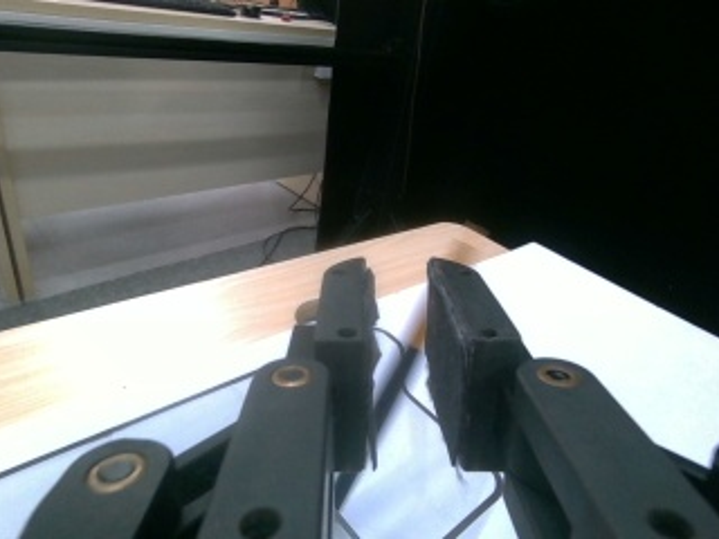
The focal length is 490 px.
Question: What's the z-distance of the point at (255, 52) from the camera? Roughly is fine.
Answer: 0.96 m

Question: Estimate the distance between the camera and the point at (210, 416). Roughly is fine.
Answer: 0.24 m

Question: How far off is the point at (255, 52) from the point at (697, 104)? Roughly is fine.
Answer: 0.82 m

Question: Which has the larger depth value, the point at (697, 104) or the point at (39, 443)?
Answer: the point at (697, 104)

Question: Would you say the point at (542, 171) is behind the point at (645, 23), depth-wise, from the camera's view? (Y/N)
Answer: Y

